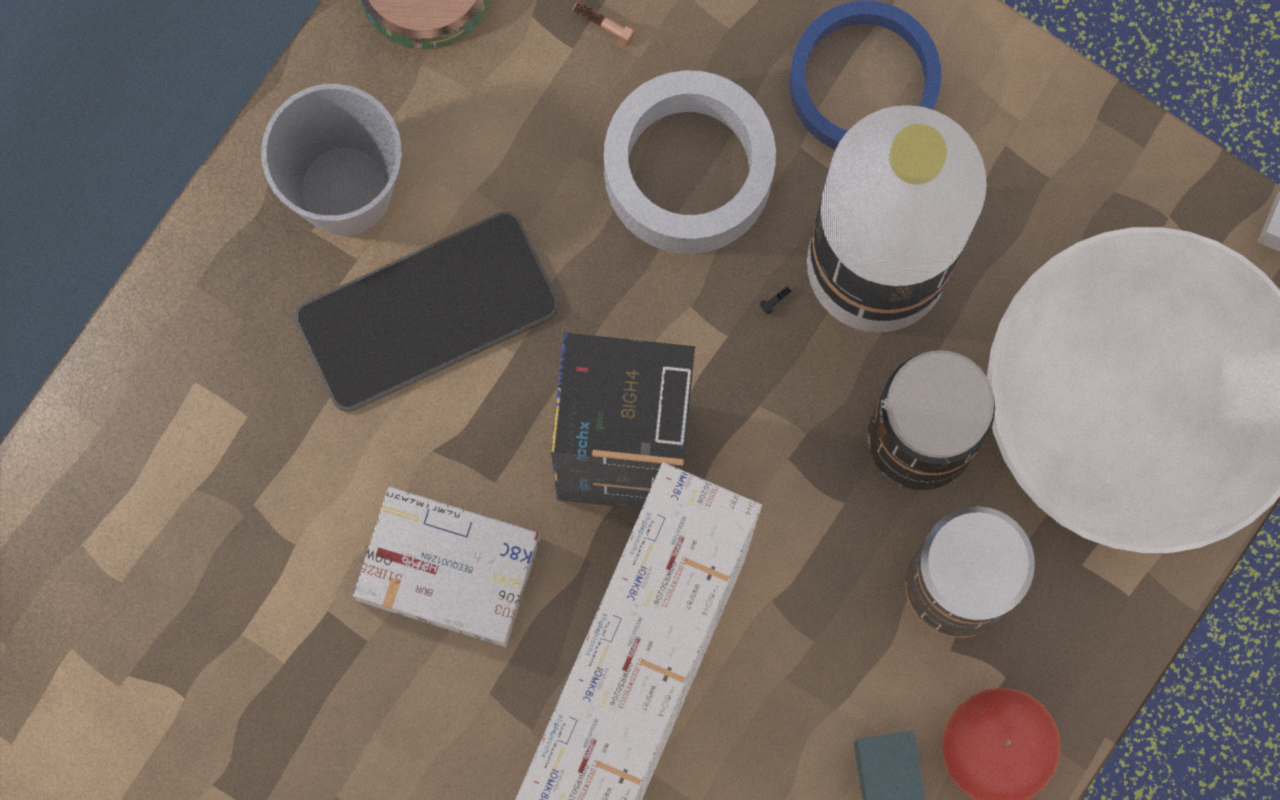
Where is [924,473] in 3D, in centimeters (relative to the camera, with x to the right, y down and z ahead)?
(16.9, 4.4, 215.5)

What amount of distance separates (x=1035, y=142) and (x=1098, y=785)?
3.227 feet

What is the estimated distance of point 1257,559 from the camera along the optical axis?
313.9cm

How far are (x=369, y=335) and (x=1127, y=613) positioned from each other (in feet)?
1.623

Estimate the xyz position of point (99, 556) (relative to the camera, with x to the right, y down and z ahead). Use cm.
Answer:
(-33.1, 9.6, 222.4)

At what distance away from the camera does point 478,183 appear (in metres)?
2.261

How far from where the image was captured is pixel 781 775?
220.6cm

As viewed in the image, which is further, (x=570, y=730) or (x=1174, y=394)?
(x=1174, y=394)

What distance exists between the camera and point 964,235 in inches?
79.54

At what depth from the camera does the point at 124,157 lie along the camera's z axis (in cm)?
273.0

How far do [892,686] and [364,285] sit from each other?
0.407 metres

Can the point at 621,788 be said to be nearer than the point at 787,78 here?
Yes

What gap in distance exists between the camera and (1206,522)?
2.192 meters

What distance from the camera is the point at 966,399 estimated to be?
2098mm

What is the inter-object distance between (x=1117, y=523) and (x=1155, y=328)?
129mm

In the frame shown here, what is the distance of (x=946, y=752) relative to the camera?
216.8cm

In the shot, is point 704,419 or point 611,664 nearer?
point 611,664
